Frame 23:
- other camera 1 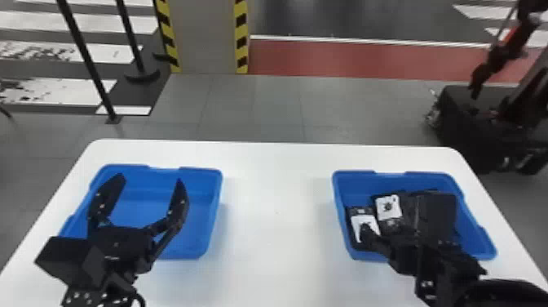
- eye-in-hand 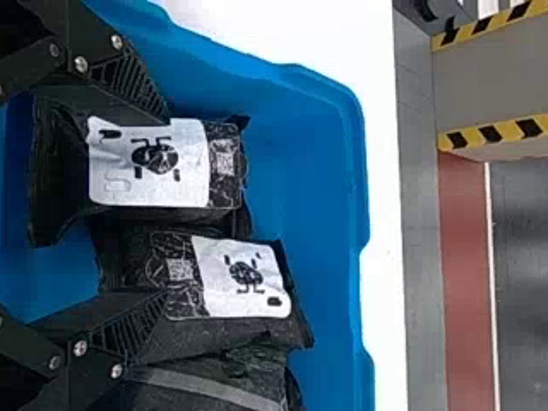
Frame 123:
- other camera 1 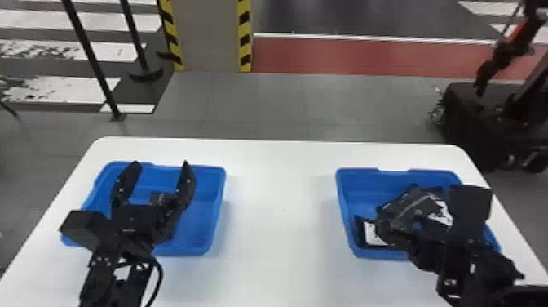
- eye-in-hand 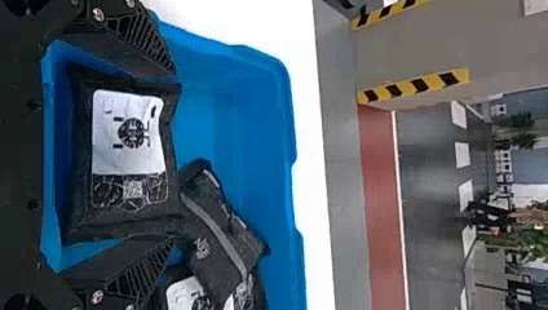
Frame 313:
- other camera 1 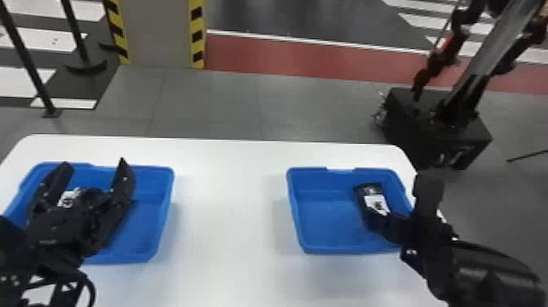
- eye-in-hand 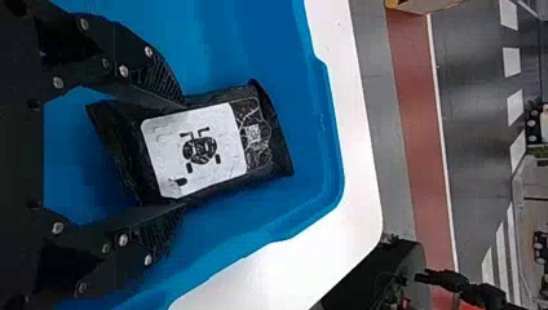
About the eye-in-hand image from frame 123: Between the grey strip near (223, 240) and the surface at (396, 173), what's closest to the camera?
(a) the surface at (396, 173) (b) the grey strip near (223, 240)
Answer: (b) the grey strip near (223, 240)
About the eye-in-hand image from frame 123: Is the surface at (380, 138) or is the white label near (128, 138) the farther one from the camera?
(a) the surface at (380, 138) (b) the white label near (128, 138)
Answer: (a) the surface at (380, 138)
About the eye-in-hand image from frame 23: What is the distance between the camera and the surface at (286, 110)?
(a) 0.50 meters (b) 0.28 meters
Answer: (b) 0.28 meters
